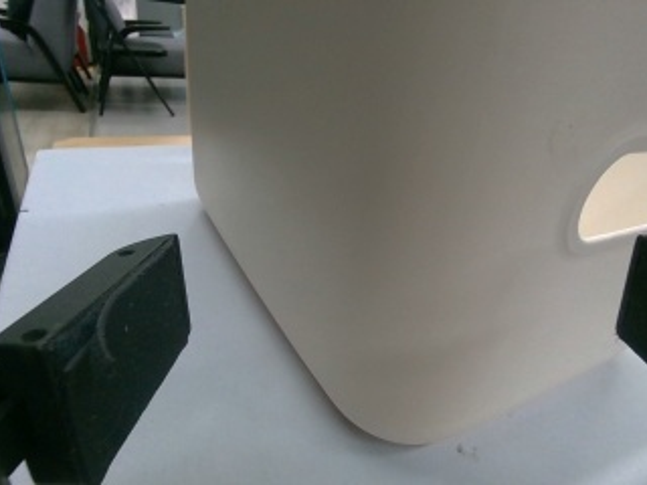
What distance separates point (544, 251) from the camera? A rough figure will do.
about 128 mm
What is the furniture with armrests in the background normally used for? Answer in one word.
Sitting
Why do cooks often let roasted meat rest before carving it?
Resting lets the juices settle back into the meat, so less runs out when it is cut.
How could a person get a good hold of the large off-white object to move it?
Put your fingers through the cut-out opening in its side and support it with your other hand.
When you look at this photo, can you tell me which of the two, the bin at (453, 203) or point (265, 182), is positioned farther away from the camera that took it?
point (265, 182)
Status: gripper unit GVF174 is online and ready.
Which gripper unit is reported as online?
The gripper unit reported as online is GVF174.
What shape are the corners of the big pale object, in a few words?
Smoothly rounded
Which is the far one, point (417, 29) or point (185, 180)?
point (185, 180)
